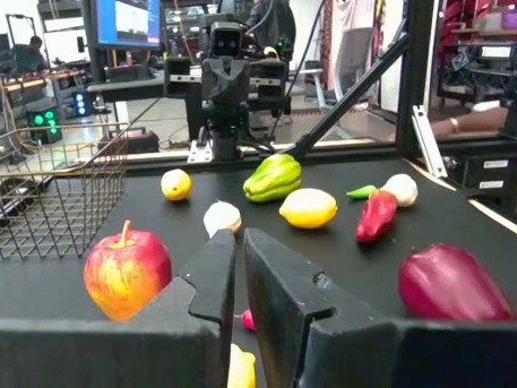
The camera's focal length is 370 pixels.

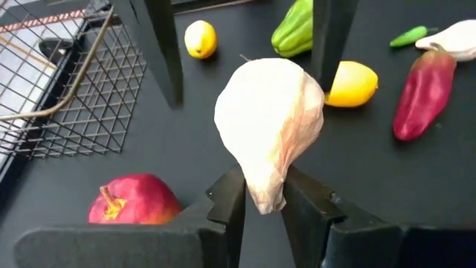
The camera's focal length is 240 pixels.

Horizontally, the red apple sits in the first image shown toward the left.
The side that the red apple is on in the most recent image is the left.
